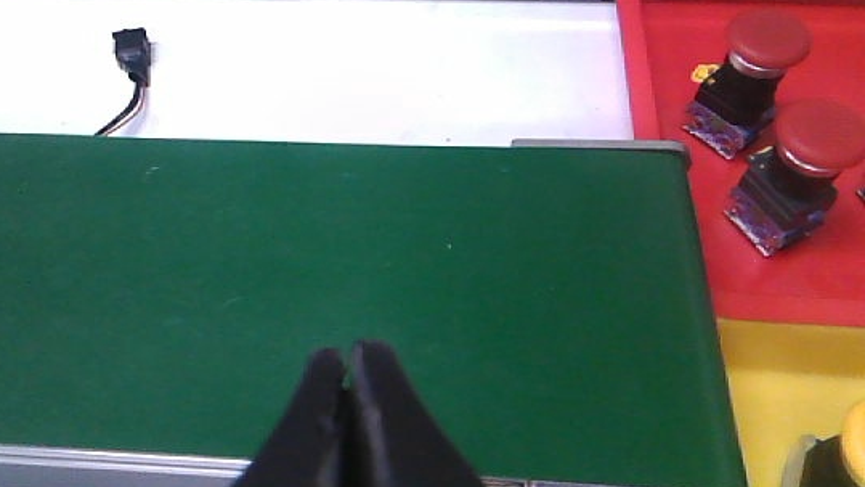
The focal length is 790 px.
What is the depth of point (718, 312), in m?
0.349
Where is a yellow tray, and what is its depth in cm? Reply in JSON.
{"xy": [795, 375], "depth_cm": 36.0}
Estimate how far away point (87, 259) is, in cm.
34.3
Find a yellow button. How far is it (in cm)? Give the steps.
Pixel: (852, 439)
Endpoints: (852, 407), (852, 479)
Apparent size = 479 - 407 = 72 px
Physical size ≈ 2.4 cm
Depth = focal length × physical size / apparent size = 790 × 2.4 / 72 = 26.3 cm
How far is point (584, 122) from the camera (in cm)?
45.3
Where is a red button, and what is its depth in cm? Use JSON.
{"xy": [766, 37], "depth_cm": 37.6}
